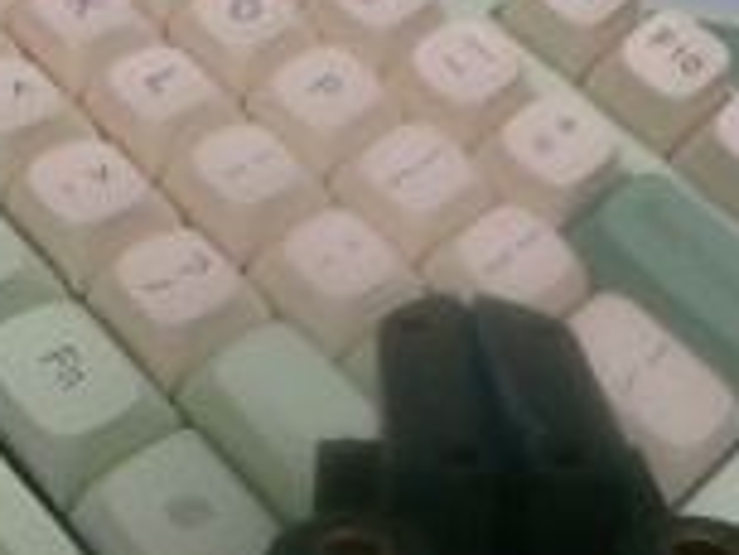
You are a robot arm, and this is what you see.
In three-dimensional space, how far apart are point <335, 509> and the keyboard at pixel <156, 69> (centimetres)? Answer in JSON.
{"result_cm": 8.9}

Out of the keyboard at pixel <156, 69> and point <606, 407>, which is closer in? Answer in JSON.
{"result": "point <606, 407>"}

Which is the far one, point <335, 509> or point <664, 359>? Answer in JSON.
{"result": "point <664, 359>"}

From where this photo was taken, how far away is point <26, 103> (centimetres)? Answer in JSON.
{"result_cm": 14.5}

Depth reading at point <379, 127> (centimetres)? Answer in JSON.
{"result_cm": 15.5}

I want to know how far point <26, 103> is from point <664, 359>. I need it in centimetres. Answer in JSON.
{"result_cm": 9.2}

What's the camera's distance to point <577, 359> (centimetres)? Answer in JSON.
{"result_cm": 9.5}

